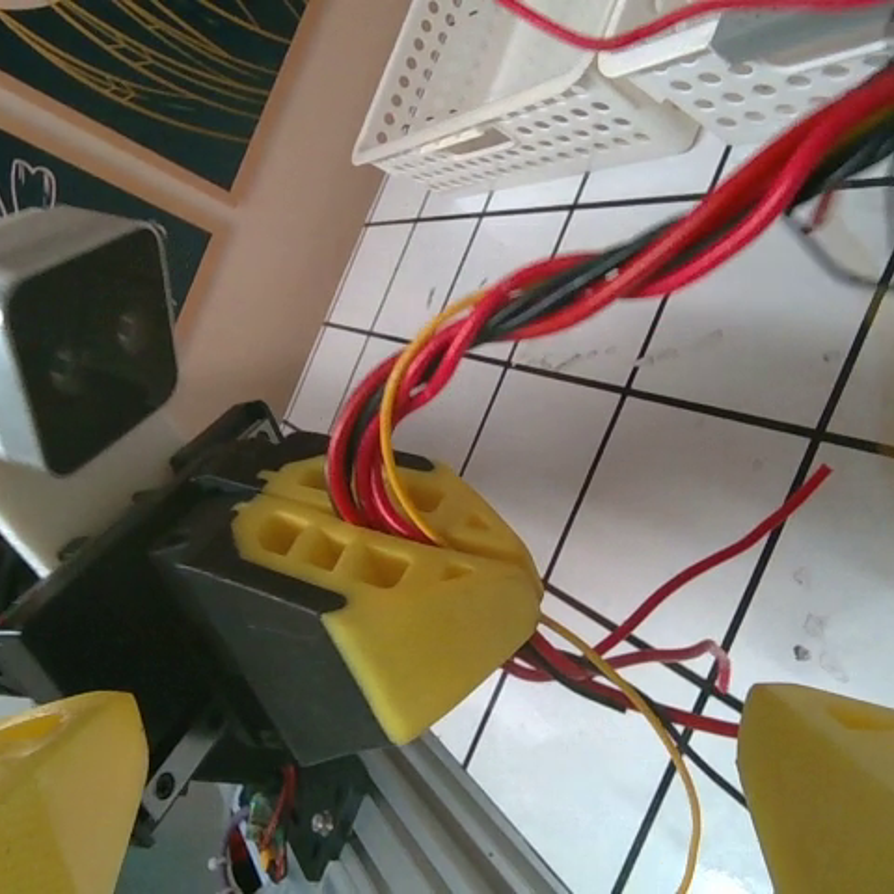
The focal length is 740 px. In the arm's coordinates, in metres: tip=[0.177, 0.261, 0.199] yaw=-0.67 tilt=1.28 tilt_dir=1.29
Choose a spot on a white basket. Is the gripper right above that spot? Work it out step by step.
White basket: at (509, 120)
Spot straight below the gripper: right of the picture
Offset right in the picture ≈ -0.061 m
Offset up in the picture ≈ 0.336 m
Picture right, in the arm's axes = (cos(yaw), sin(yaw)) = (cos(-0.67), sin(-0.67)) = (0.784, -0.621)
Picture up, in the arm's axes = (-sin(yaw), cos(yaw)) = (0.621, 0.784)
Move = offset right * picture right + offset up * picture up = -0.061 * (0.784, -0.621) + 0.336 * (0.621, 0.784) = (0.161, 0.301) m
New position = tip + move = (0.177, 0.261) + (0.161, 0.301) = (0.338, 0.562) m
Length of the move = sqrt(0.161^2 + 0.301^2) = 0.341 m
Lined up (within 0.02 m)? 0.341 >= 0.02, so no
